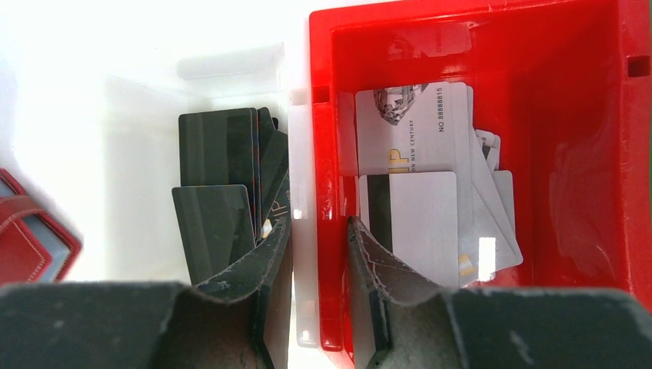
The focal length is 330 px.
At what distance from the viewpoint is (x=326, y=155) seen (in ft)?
0.437

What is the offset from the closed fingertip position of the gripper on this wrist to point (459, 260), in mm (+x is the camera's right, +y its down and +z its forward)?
(74, 23, 28)

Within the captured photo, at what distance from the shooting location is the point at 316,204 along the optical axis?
13.5cm

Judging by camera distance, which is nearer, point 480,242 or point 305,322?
point 305,322

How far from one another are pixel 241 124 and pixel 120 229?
0.418 feet

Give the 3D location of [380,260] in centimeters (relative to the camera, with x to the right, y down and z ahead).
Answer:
(1.6, 2.1, 9.4)

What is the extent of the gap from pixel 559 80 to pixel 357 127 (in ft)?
0.318

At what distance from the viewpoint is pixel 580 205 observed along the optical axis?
0.143 m

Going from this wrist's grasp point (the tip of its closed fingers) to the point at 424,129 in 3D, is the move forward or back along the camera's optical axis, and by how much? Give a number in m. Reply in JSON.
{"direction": "forward", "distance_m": 0.029}

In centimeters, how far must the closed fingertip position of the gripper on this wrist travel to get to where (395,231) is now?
5.0

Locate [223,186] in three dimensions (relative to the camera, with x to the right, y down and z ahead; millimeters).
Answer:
(-68, 0, 223)

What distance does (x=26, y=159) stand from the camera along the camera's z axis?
0.266m

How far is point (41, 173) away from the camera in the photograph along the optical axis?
0.264 meters

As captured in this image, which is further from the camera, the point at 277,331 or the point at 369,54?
the point at 369,54

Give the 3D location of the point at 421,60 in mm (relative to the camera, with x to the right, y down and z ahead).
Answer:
(46, -60, 158)

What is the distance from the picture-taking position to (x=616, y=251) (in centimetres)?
12.1

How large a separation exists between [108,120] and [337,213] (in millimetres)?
213

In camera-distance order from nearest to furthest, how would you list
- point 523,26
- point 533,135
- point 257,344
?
point 257,344 → point 523,26 → point 533,135

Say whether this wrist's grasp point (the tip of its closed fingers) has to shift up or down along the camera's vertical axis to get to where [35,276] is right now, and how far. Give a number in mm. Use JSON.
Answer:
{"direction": "down", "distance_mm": 51}

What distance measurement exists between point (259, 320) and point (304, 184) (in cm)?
7.9

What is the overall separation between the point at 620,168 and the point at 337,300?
0.375ft

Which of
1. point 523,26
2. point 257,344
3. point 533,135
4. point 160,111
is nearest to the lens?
point 257,344

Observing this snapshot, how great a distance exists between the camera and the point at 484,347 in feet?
0.099

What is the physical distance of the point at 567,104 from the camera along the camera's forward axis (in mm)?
145

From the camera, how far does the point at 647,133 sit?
0.112 metres

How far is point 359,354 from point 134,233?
0.217 meters

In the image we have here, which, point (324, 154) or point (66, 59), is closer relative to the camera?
point (324, 154)
